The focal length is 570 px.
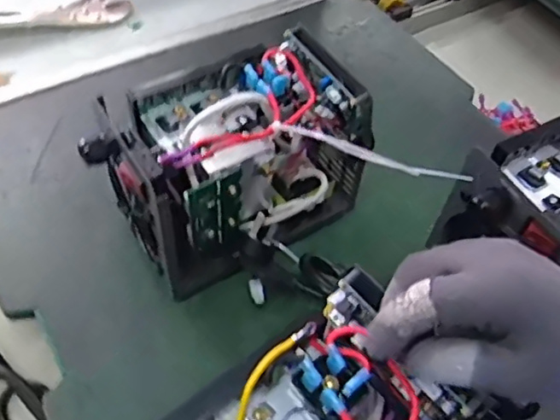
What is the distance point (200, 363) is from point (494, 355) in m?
0.29

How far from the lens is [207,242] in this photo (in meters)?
0.49

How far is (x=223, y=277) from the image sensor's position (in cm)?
52.9

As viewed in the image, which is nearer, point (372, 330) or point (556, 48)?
point (372, 330)

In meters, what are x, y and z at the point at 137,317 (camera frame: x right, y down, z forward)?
(-0.130, 0.098, 0.520)

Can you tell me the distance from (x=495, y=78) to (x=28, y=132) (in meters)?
0.71

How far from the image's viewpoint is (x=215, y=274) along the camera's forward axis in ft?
1.71

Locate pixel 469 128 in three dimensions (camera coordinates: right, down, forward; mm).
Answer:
(238, -103, 718)

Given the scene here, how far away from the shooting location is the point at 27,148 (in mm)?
619

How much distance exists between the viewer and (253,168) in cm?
46.8

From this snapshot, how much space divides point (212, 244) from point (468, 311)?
268 millimetres

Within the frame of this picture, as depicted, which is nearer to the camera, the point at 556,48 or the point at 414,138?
the point at 414,138

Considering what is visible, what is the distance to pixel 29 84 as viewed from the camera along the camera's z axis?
26.88 inches

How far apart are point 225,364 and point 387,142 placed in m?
0.39

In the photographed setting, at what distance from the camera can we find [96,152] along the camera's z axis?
0.42 meters

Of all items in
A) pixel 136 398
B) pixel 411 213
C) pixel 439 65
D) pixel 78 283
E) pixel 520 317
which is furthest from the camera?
pixel 439 65

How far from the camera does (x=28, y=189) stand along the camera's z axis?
1.933 ft

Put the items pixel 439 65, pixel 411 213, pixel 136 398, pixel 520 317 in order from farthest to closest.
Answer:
1. pixel 439 65
2. pixel 411 213
3. pixel 136 398
4. pixel 520 317

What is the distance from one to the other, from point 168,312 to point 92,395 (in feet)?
0.31

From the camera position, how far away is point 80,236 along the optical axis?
0.57 meters

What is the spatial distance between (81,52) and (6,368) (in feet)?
1.34

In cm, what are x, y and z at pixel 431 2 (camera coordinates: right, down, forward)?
(24.4, -33.4, 92.0)

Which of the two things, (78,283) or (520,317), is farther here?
(78,283)
